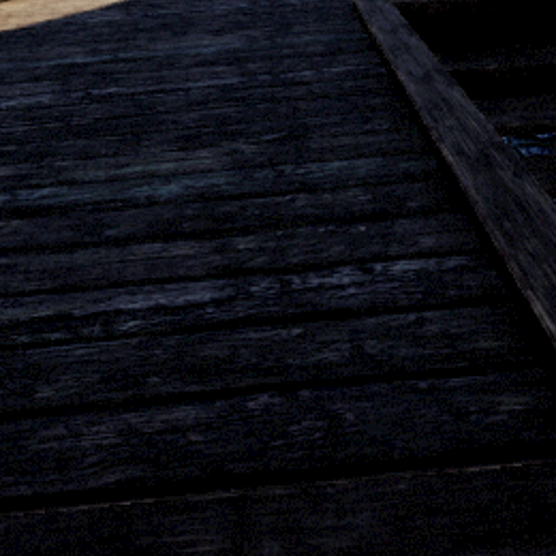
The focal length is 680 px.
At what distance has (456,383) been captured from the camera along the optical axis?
1.14 meters

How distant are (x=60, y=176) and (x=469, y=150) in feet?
3.88

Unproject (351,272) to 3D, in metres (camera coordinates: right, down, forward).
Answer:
(0.16, -0.02, 1.46)

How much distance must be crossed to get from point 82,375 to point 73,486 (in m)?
0.25

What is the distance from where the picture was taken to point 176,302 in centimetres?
143

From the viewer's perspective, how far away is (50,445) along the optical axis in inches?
44.4

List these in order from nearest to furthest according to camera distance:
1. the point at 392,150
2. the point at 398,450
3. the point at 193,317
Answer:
the point at 398,450
the point at 193,317
the point at 392,150

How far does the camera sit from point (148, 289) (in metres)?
1.48

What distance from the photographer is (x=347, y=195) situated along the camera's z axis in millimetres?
1758

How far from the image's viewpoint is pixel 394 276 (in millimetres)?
1425

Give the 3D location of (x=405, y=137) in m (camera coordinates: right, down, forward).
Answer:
(0.39, -0.43, 2.04)

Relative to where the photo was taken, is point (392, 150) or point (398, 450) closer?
point (398, 450)

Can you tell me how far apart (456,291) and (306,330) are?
31 cm

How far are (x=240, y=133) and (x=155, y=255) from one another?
2.47 ft

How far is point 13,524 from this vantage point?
0.96 meters

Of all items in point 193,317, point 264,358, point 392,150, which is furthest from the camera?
point 392,150

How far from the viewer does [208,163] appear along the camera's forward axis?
79.6 inches

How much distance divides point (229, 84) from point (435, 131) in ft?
3.48

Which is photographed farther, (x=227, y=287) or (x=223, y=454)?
(x=227, y=287)

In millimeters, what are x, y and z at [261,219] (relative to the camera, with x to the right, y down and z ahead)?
(-36, -152, 1696)

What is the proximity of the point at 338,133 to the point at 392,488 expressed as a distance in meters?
1.40

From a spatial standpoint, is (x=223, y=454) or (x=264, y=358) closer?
(x=223, y=454)

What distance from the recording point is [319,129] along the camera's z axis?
2.17m
